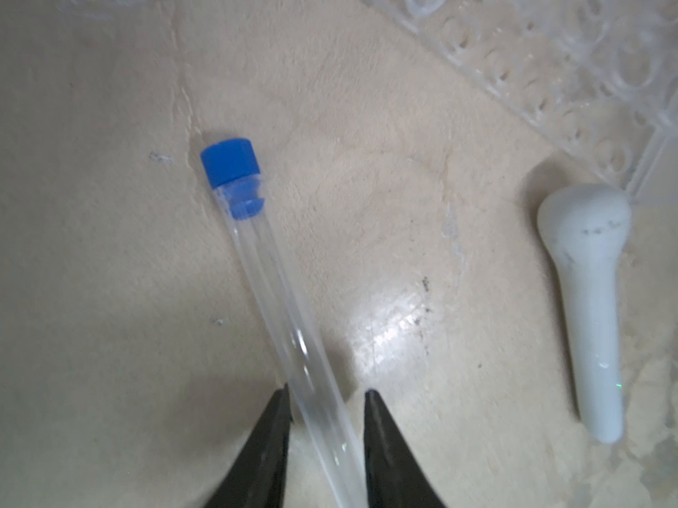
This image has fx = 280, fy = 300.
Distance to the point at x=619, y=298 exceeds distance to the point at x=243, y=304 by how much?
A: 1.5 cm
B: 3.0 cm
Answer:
B
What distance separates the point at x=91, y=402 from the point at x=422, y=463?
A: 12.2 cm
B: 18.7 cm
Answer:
A
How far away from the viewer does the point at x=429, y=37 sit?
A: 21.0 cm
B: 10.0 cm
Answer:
B
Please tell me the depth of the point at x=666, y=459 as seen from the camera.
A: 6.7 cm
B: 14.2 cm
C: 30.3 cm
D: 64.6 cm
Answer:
B
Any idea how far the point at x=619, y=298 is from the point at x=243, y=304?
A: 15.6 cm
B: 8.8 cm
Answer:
A
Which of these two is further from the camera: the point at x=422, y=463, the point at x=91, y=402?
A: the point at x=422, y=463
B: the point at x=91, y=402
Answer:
A
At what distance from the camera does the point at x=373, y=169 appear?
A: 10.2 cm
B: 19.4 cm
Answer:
A
